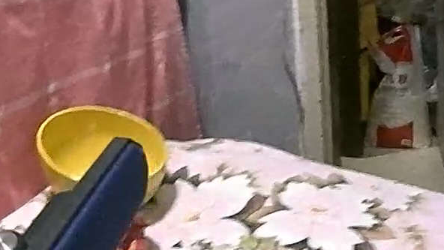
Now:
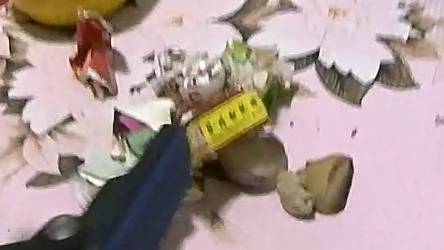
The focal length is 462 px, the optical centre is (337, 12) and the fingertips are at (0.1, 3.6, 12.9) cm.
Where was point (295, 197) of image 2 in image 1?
out of view
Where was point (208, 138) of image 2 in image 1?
out of view
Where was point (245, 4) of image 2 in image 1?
[247, 205]
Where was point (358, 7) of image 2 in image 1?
[333, 205]
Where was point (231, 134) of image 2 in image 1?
out of view
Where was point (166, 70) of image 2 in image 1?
out of view
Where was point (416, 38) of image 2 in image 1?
[378, 225]
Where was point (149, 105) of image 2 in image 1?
out of view
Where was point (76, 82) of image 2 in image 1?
out of view
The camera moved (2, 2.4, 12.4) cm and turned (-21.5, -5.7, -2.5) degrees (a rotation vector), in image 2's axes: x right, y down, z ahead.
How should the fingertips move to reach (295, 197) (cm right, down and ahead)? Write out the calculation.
In image 1: out of view, so can't triangulate
Estimated depth ≈ 20.6 cm
Right of the camera ≈ -2.0 cm
Down from the camera ≈ 8.8 cm
From the fingertips = (right, down, depth) − fingertips = (-2.0, 8.8, 20.6) − (0.1, 3.6, 12.9) = (-2.1, 5.2, 7.7) cm
Is that point where the fingertips would close? no
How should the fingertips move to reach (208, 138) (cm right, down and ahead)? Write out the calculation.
In image 1: out of view, so can't triangulate
Estimated depth ≈ 19.3 cm
Right of the camera ≈ -5.7 cm
Down from the camera ≈ 5.5 cm
From the fingertips = (right, down, depth) − fingertips = (-5.7, 5.5, 19.3) − (0.1, 3.6, 12.9) = (-5.8, 1.9, 6.4) cm
Is that point where the fingertips would close? no
